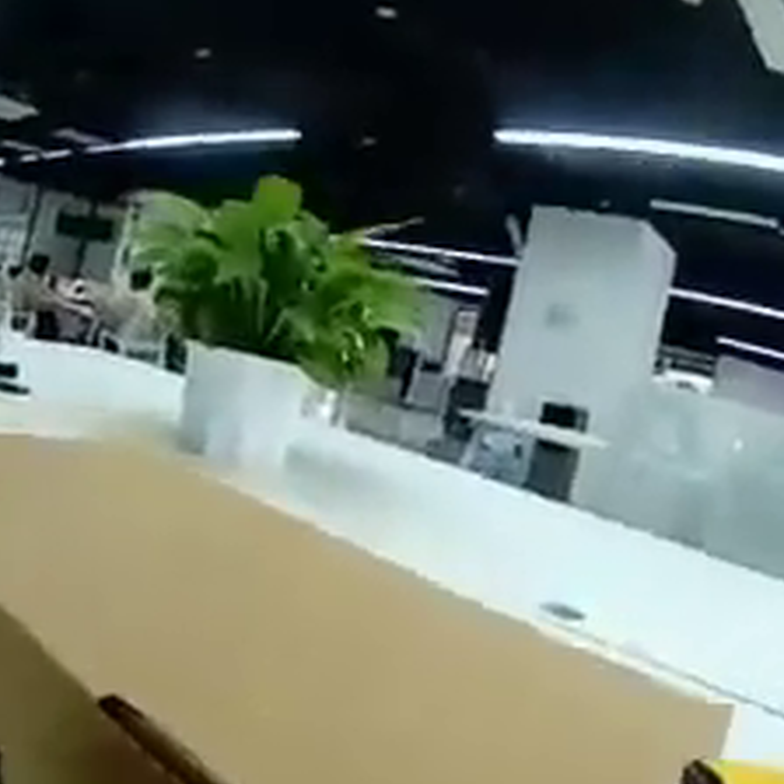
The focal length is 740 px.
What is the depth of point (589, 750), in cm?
13.9
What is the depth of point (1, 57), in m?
4.404
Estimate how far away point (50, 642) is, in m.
0.138
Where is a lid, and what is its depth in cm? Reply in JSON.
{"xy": [425, 754], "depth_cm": 12.9}
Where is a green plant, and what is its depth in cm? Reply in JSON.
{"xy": [253, 281], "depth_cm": 77.7}
